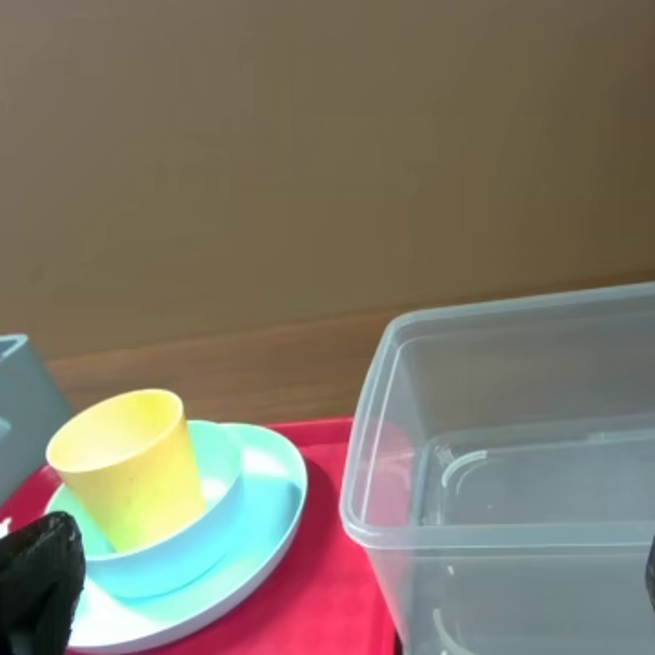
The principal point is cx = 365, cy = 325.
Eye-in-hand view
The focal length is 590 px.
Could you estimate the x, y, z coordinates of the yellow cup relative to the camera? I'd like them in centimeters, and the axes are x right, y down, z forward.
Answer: [-12.3, 6.9, 29.7]
